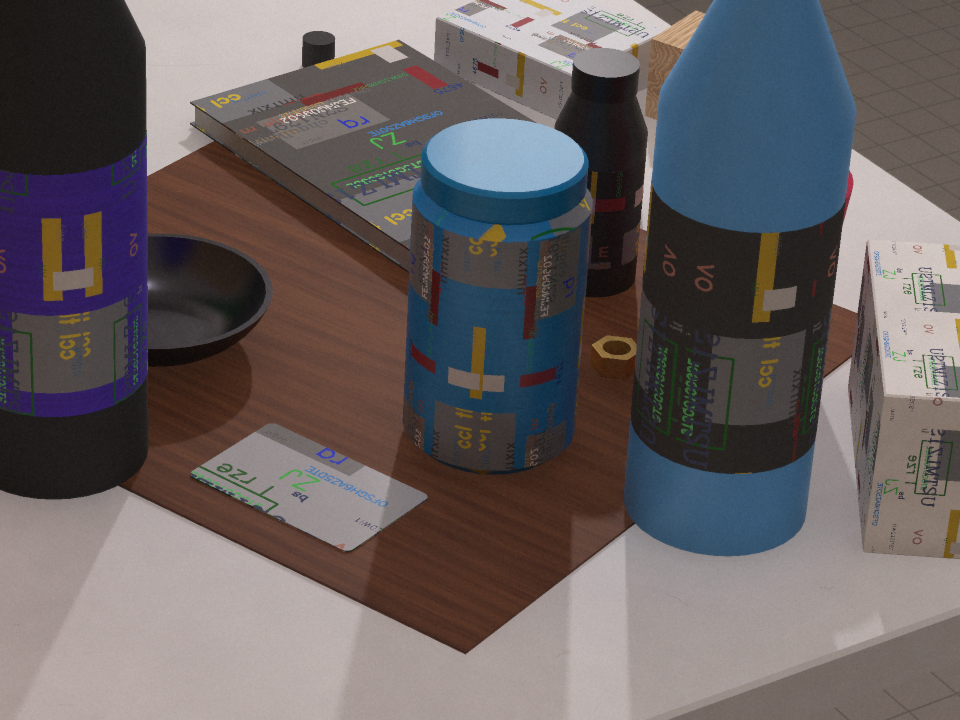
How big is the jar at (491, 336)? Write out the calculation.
Physical size: about 14.8 cm
Opposite edges: (481, 473), (508, 119)
Apparent size = sqrt((508 - 481)^2 + (473 - 119)^2) = 355 px
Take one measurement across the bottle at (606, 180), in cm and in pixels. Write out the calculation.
Physical size: about 11.5 cm
Opposite edges: (591, 49), (620, 292)
Apparent size = sqrt((620 - 591)^2 + (292 - 49)^2) = 245 px
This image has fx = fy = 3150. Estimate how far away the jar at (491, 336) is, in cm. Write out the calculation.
Distance from the camera = focal length * physical size / apparent size = 3150 * 14.8 / 355 = 131.3 cm
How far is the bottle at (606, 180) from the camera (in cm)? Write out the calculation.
Distance from the camera = focal length * physical size / apparent size = 3150 * 11.5 / 245 = 147.9 cm
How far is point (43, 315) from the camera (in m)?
1.243
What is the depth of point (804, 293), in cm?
122.1
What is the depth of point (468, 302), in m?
1.272
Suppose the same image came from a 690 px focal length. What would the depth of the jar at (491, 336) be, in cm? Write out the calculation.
Distance from the camera = focal length * physical size / apparent size = 690 * 14.8 / 355 = 28.8 cm
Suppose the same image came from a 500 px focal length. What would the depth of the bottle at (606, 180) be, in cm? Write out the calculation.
Distance from the camera = focal length * physical size / apparent size = 500 * 11.5 / 245 = 23.5 cm
